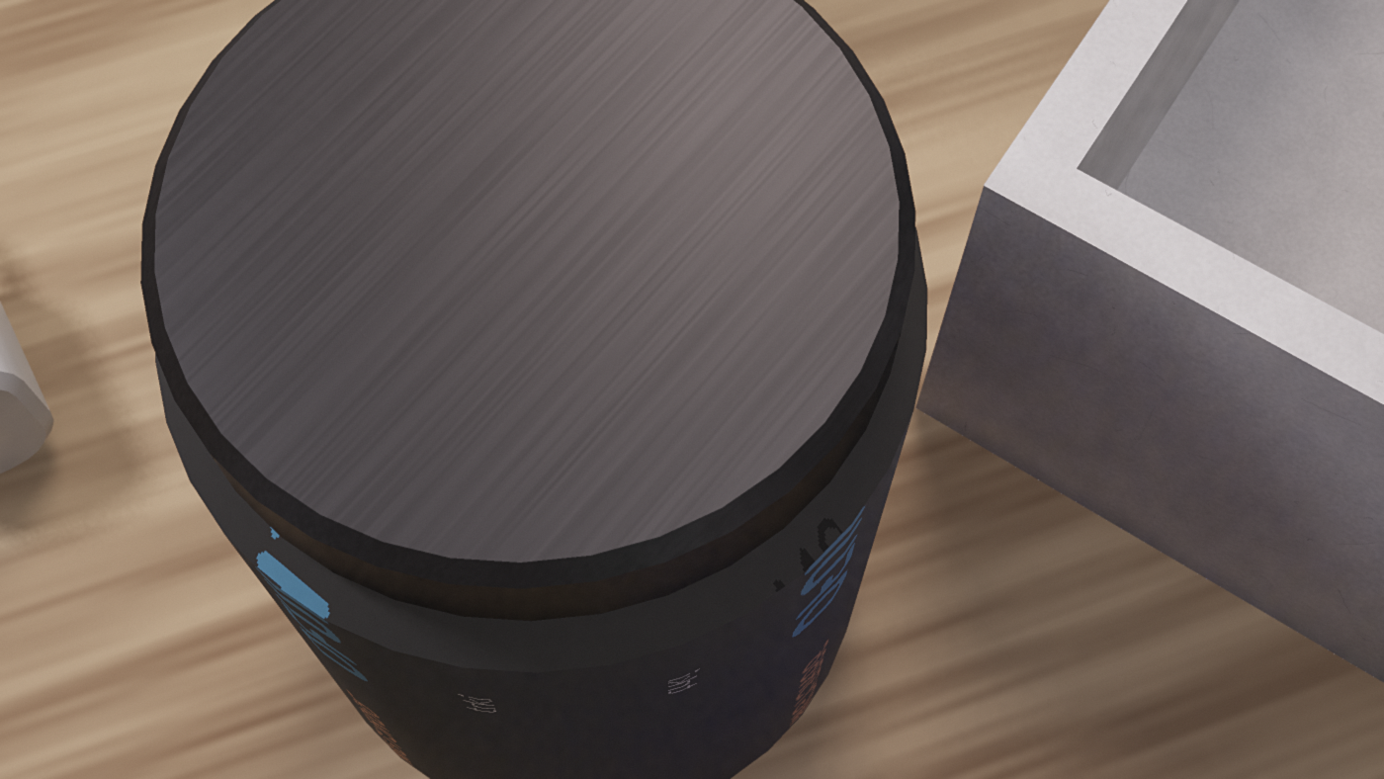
Q1. how much farther is the point at (1335, 251) compared to the jar at (544, 362)
Use cm. Use a full sentence.
A1. The depth gap between the jar at (544, 362) and the farther point at (1335, 251) is 13cm.

Q2. How much distance separates the camera from the point at (1128, 5), in cm? Use a full sentence.
A2. The estimated depth of the point at (1128, 5) from the camera is 24cm.

Q3. Depth estimate for the point at (522, 722), please. Use cm. Use a full sentence.
A3. In camera coordinates, the point at (522, 722) has a depth of 20cm.

Q4. Can you tell how far the point at (376, 159) is from the camera, in cm? Use a full sentence.
A4. The point at (376, 159) has a depth from the camera of 18cm.

Q5. How much greater is the camera distance to the point at (141, 325) than to the point at (382, 191), in cm? Use a full sentence.
A5. Depth-wise, the point at (141, 325) exceeds the point at (382, 191) by 12cm.

Q6. I want to know how far the jar at (544, 362) is from the point at (522, 722). Use cm. Use a full sentence.
A6. The straight-line distance between the jar at (544, 362) and the point at (522, 722) is 5cm.

Q7. Please compute the straight-line distance between the point at (1335, 251) and the point at (376, 159). Use cm. Use a full sentence.
A7. From the point at (1335, 251) to the point at (376, 159) it is 19cm.

